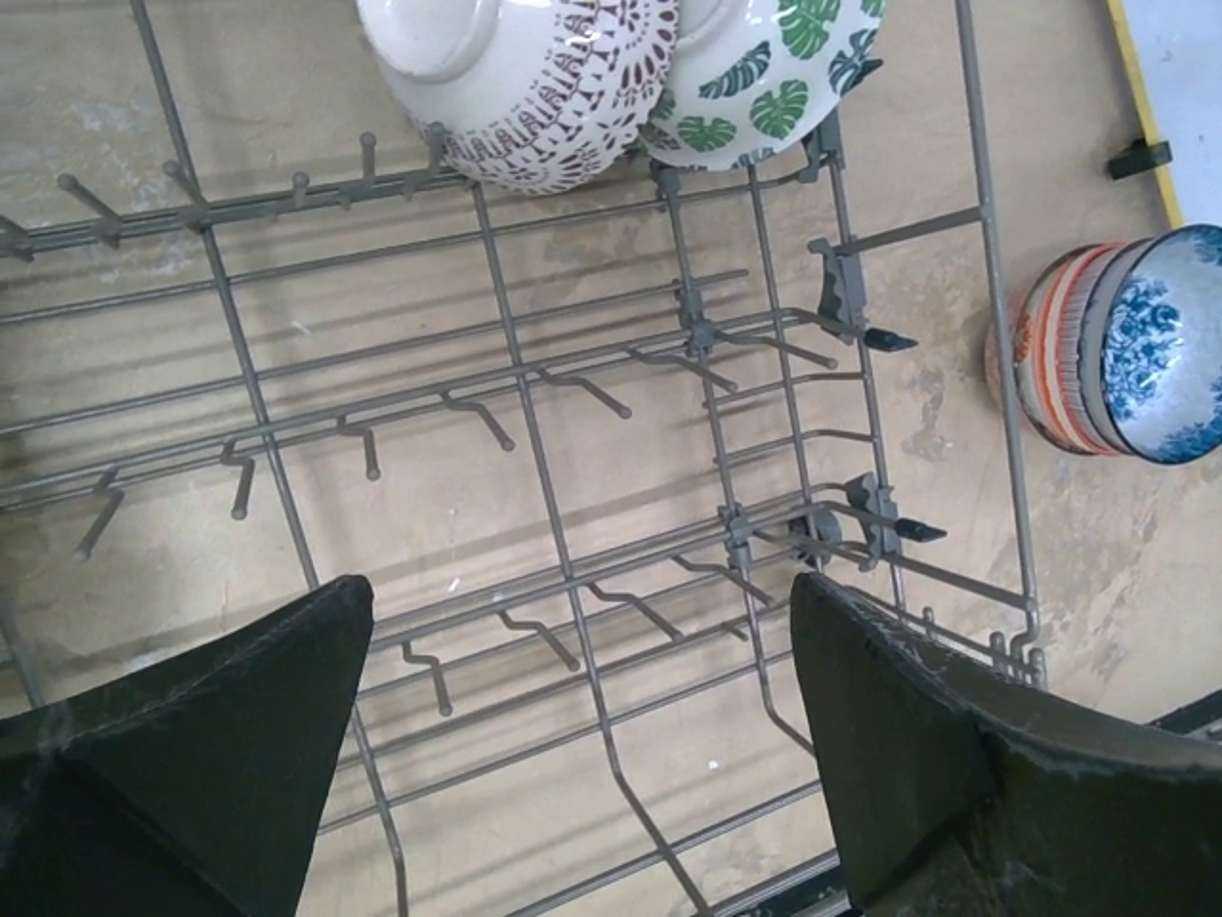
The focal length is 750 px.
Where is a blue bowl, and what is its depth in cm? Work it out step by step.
Position in the image: (1158, 344)
Edges: (1161, 239), (1161, 463)
Apparent span = 463 - 239 = 224 px
Physical span ≈ 11.1 cm
Depth = focal length · physical span / apparent span = 750 · 11.1 / 224 = 37.2 cm
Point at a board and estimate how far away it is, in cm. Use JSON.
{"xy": [1180, 77], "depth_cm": 43.7}
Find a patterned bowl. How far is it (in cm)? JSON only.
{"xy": [554, 86], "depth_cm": 22.6}
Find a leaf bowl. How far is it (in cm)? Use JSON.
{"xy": [764, 77], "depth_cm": 25.0}
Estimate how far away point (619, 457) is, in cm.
39.0
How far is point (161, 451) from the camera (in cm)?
30.2
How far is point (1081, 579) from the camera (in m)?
0.503
